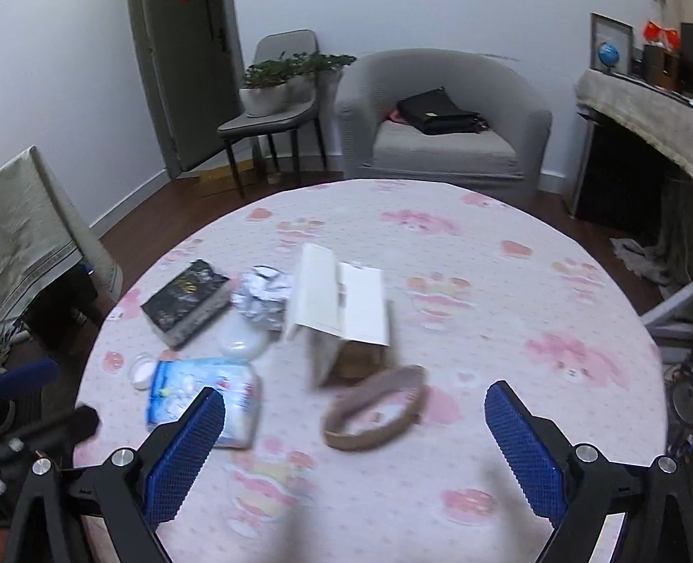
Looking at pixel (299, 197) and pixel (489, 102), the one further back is pixel (489, 102).
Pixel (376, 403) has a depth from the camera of 7 in.
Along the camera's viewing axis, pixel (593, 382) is 7 in out.
